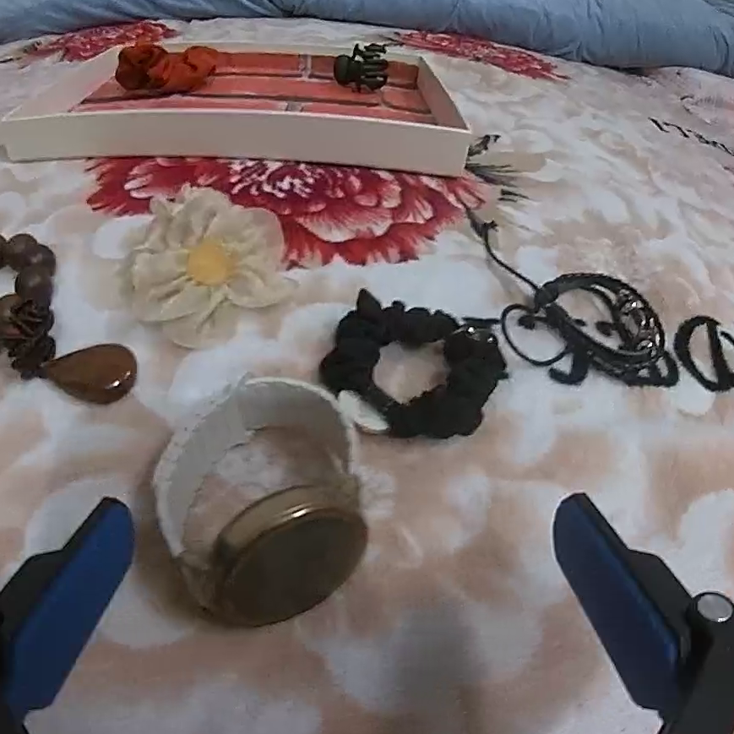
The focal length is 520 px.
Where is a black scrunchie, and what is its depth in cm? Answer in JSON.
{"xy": [445, 411], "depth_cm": 16.9}
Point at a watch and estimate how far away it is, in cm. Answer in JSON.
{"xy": [295, 545], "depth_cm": 11.0}
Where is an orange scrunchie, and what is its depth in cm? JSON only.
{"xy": [149, 68], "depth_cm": 39.8}
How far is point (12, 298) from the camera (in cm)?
19.0
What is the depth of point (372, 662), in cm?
11.3
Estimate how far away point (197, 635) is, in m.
0.114
